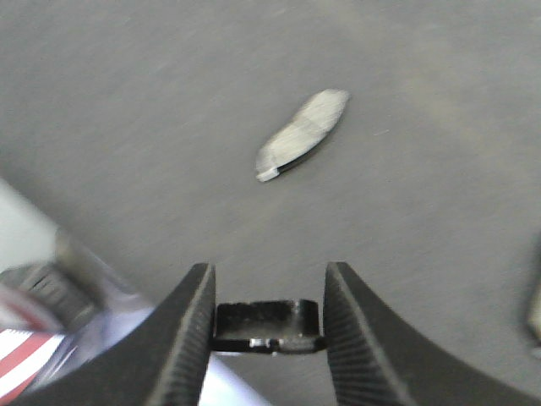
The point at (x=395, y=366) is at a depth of 6.8 cm.
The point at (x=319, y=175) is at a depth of 38.4 cm.
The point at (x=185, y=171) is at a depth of 39.4 cm.
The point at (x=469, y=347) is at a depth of 31.8 cm.
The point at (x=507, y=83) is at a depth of 41.7 cm.
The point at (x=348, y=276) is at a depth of 10.8 cm.
